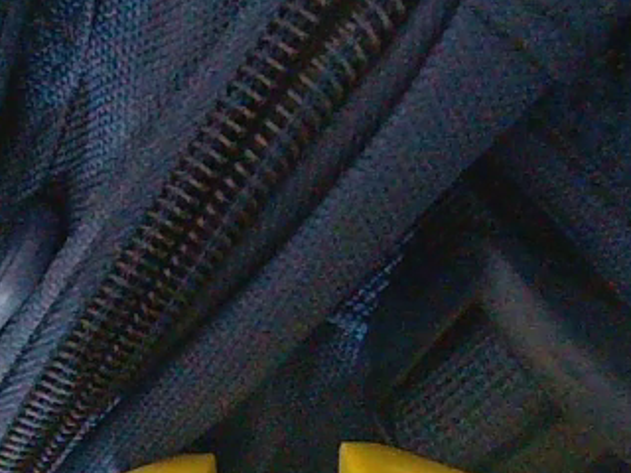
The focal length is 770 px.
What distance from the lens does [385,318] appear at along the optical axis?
9.0cm

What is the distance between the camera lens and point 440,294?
0.084 metres

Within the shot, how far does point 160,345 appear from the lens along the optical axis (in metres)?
0.088

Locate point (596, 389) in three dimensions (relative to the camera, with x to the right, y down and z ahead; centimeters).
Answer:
(2.8, 1.5, 7.9)

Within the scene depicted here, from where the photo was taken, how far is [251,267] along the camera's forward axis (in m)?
0.084

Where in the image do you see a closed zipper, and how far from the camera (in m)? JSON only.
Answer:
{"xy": [231, 196], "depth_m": 0.079}

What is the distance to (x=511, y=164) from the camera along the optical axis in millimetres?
86

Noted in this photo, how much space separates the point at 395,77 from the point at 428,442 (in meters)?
0.041

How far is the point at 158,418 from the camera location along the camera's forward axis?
0.287 feet

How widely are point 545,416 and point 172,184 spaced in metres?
0.046

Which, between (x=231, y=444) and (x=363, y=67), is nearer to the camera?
(x=363, y=67)

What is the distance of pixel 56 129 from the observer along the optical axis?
8.6cm

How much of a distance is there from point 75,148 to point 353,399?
0.143 feet

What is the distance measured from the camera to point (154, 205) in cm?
7.9

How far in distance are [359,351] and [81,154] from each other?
0.130 feet

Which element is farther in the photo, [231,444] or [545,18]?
[231,444]

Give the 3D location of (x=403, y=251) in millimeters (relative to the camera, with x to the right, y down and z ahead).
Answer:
(10, 2, 89)
